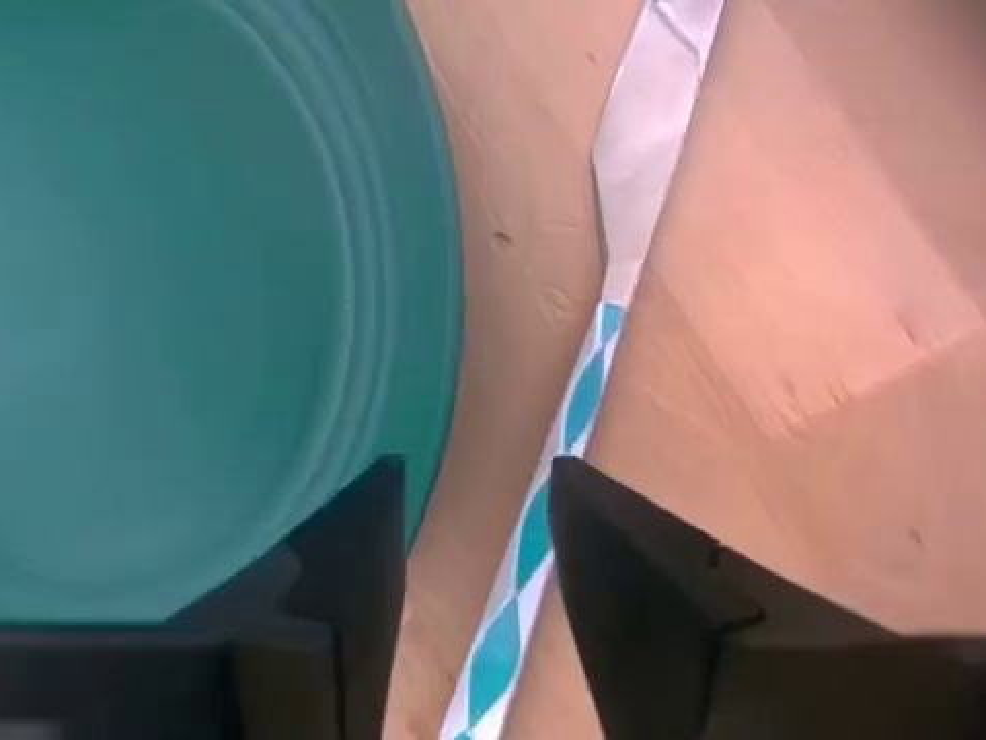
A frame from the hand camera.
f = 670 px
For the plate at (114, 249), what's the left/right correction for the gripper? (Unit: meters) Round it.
0.09 m left
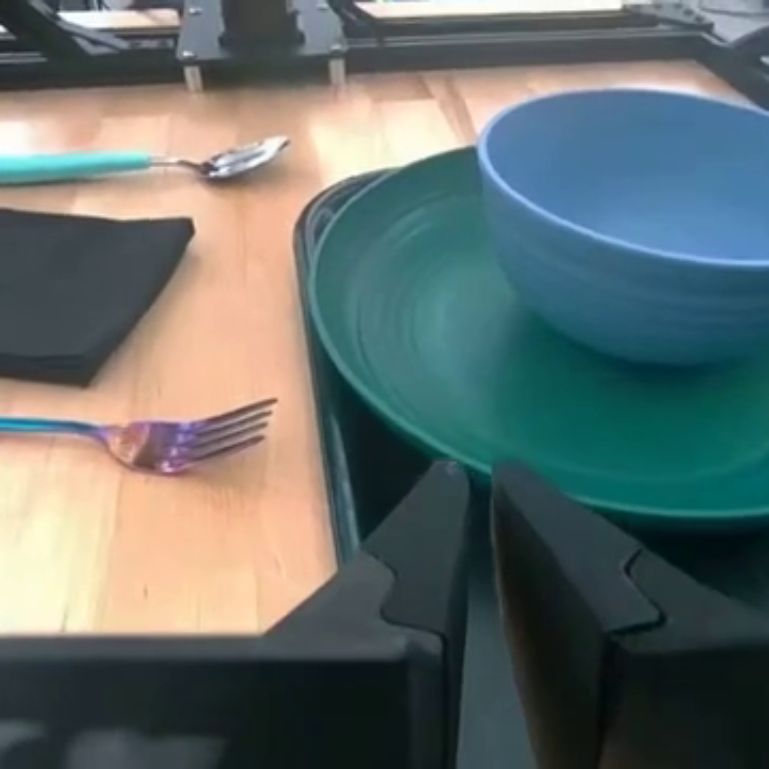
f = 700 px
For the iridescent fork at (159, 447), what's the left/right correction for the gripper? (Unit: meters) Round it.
0.11 m left
